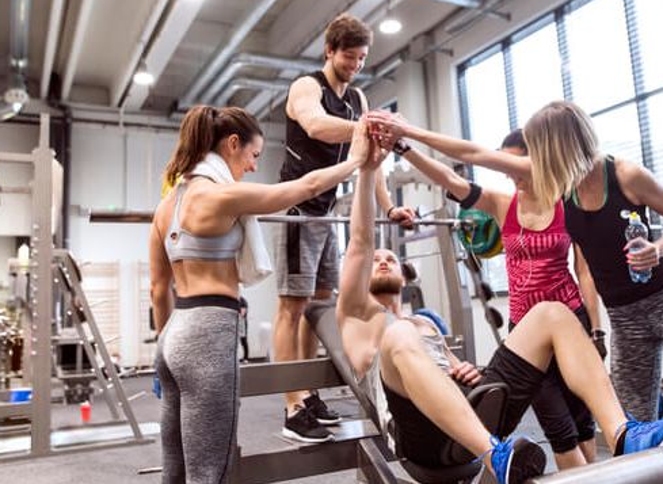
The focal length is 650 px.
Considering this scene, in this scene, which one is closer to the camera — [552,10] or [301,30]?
[552,10]

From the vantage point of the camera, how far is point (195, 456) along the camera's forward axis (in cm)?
167

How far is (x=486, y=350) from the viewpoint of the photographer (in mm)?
7601

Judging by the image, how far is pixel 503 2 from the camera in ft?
23.8

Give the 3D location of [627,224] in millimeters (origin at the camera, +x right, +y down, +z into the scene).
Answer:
(880, -53, 1909)

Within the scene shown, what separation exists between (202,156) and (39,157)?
120 inches

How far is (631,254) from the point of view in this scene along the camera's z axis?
1.81 metres

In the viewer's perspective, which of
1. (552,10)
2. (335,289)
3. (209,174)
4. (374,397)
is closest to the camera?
(209,174)

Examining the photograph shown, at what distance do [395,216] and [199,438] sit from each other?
48.8 inches

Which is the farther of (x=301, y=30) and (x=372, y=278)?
(x=301, y=30)

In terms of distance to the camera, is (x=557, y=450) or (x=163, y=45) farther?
(x=163, y=45)

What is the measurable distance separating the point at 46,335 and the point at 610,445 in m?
3.61

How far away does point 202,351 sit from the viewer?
1682mm

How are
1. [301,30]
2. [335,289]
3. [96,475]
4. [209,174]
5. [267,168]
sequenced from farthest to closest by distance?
1. [267,168]
2. [301,30]
3. [96,475]
4. [335,289]
5. [209,174]

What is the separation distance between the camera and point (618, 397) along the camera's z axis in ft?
6.44

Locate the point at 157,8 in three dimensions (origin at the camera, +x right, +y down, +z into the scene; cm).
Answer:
(-189, -255, 708)

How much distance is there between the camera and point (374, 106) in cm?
1006

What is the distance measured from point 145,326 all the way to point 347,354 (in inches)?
361

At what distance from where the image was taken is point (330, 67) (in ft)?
8.75

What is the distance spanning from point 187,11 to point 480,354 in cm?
517

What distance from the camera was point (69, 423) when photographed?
223 inches

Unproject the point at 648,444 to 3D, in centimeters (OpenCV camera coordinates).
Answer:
(74, 47, 151)

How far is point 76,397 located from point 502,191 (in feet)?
18.2
